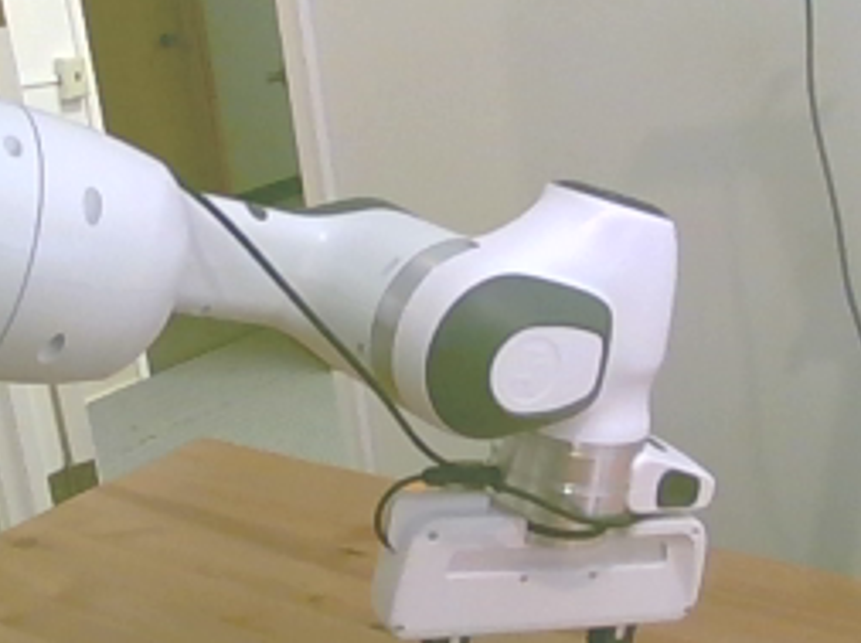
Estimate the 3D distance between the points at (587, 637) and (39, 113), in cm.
47.1
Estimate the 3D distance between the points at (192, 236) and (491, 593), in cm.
26.1
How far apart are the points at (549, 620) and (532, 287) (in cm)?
22.1
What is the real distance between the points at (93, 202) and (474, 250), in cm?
22.5
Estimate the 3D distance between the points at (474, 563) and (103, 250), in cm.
32.3
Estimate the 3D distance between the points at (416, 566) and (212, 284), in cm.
18.8
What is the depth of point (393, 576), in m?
0.726
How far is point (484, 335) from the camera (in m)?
0.631
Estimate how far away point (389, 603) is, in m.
0.726
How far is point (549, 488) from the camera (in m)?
0.717
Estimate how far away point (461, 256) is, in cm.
66.1
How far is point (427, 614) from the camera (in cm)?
73.0
